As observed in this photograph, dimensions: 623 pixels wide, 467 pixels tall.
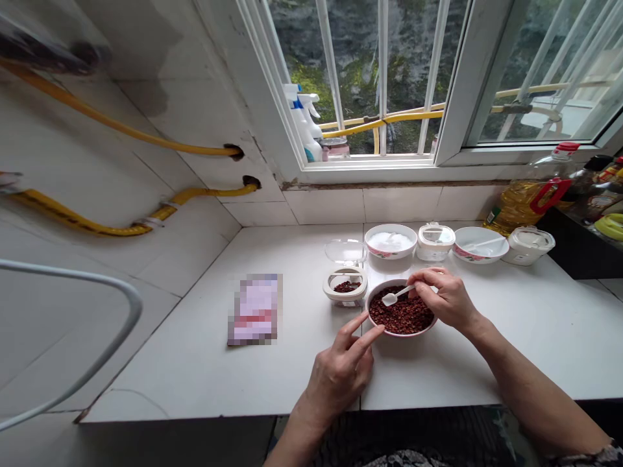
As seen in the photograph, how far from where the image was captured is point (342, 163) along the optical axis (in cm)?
53.4

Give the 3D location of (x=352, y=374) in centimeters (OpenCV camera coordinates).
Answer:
(5.0, 23.4, 24.9)

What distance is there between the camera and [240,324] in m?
0.462

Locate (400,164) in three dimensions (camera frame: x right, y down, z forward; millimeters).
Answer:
(218, -232, 471)

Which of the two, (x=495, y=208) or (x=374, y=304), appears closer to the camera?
(x=374, y=304)

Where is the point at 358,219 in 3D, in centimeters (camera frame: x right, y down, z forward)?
(13.3, -5.3, 58.2)

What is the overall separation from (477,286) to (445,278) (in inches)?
8.95

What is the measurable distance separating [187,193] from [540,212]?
75.9cm

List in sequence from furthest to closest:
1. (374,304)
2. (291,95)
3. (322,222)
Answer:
(322,222), (291,95), (374,304)

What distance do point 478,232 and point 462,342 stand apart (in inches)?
12.29

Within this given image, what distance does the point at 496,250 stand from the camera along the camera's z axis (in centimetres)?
35.7

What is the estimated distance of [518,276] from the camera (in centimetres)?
32.7

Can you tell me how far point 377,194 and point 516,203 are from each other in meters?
0.323

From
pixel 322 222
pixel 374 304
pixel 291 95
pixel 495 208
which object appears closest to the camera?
pixel 374 304

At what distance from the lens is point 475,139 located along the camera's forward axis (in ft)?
1.238

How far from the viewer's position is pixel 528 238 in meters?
0.304

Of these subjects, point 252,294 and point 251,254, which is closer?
point 252,294

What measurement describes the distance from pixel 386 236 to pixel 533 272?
1.135 feet

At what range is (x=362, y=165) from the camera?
20.15 inches

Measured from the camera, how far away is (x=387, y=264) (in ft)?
1.544

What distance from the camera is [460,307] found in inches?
8.47

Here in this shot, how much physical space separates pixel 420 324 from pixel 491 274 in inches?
9.54

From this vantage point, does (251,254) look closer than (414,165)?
No
